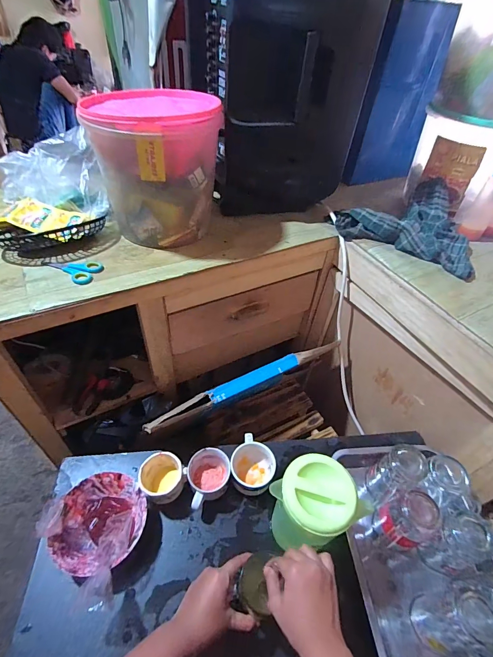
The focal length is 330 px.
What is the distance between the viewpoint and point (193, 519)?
2.035ft

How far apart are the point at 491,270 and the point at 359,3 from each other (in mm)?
586

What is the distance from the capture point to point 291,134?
0.689 meters

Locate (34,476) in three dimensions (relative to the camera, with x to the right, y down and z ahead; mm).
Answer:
(-896, 624, 1383)

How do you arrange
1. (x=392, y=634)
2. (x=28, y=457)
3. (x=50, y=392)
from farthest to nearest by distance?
(x=28, y=457), (x=50, y=392), (x=392, y=634)

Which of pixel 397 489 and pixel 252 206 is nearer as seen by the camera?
pixel 397 489

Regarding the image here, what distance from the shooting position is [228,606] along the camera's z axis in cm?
46.2

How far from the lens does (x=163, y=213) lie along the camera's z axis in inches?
26.20

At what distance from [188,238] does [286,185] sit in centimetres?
27.3

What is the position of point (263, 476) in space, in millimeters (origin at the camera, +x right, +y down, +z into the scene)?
(35, 304, 673)

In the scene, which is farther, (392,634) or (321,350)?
(321,350)

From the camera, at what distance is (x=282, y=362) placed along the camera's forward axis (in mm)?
811

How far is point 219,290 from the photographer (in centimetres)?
72.6

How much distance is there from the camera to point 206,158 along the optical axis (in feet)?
2.062

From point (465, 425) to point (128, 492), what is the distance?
0.678 meters

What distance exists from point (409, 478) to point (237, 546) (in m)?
0.335

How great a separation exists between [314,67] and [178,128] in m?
0.292

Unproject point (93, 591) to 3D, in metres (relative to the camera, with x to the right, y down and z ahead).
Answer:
(-0.216, 0.373, 0.464)

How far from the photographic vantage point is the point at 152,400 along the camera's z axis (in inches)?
28.68

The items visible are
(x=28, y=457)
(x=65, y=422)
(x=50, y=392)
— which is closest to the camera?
(x=65, y=422)

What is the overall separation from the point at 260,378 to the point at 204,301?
0.226m

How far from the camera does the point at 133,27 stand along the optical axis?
3.670 ft

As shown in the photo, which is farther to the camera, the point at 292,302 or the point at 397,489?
the point at 292,302
